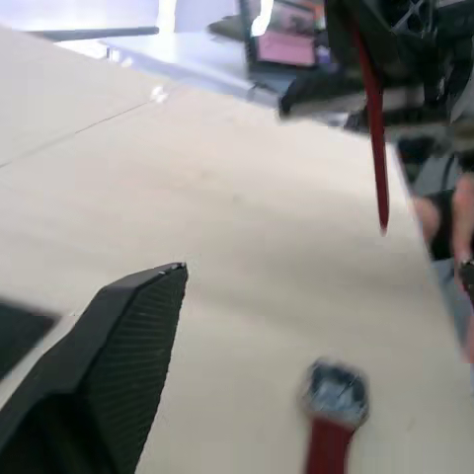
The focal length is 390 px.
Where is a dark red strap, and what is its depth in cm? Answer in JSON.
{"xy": [330, 441], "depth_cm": 17.9}
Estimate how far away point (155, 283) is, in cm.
8.1
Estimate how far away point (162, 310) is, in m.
0.084
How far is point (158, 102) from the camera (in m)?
0.488
